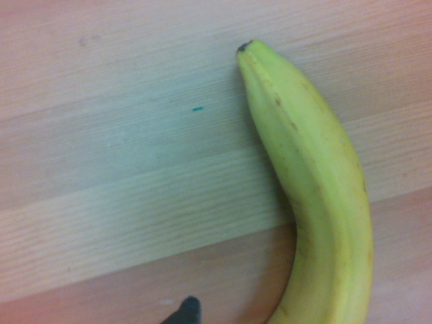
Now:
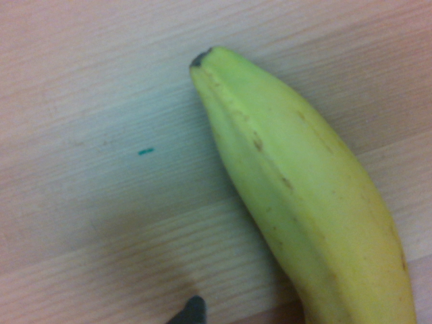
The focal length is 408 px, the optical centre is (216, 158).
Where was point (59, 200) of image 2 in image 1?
[136, 137]
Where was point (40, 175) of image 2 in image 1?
[125, 119]
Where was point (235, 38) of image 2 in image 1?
[264, 37]
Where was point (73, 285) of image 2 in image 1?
[140, 197]
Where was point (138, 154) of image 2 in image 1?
[192, 110]
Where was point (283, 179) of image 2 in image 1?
[293, 123]
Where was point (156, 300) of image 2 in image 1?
[195, 213]
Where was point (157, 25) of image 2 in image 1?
[212, 24]
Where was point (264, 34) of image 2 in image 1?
[284, 36]
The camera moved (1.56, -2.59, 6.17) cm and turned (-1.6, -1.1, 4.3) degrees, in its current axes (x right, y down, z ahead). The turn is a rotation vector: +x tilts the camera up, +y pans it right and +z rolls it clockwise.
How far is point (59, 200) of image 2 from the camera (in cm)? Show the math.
Same point in image 1: (136, 137)
Lens distortion: small
With the camera's turn undone = (136, 137) rotated by (1.6, 1.1, -4.3) degrees = (142, 131)
Disparity in x = 142 - 59 = 83 px
Pixels from centre = 142 - 216 = -74 px
Depth = (focal length * move right - pixels from centre * move ahead) / disparity = (408 * 1.56 - (-74) * 6.17) / 83 = (636.48 - (-456.58)) / 83 = 1093.06 / 83 = 13.2 cm
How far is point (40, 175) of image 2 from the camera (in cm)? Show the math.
Same point in image 1: (125, 119)
Lens distortion: small
With the camera's turn undone = (125, 119) rotated by (1.6, 1.1, -4.3) degrees = (130, 114)
Disparity in x = 130 - 40 = 90 px
Pixels from centre = 130 - 216 = -86 px
Depth = (focal length * move right - pixels from centre * move ahead) / disparity = (408 * 1.56 - (-86) * 6.17) / 90 = (636.48 - (-530.62)) / 90 = 1167.1 / 90 = 13.0 cm
